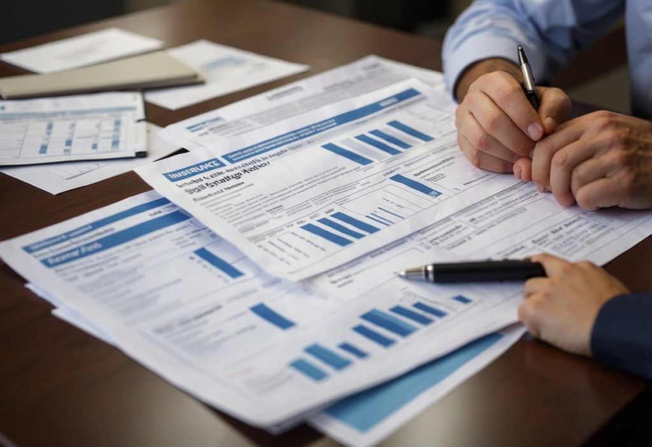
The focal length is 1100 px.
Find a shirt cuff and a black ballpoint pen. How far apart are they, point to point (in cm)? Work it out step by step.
Shirt cuff: at (484, 52), depth ~ 109.1 cm
Black ballpoint pen: at (475, 272), depth ~ 77.0 cm
Difference across the image ~ 21.0 cm
Depth difference = 109.1 - 77.0 = 32.1 cm
Straight-line distance = sqrt(difference across the image**2 + depth difference**2) = sqrt(21.0**2 + 32.1**2) = 38.4 cm
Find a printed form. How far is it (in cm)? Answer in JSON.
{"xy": [329, 181], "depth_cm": 89.9}
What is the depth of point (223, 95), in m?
1.11
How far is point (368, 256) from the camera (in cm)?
80.4
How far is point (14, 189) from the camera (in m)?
0.92
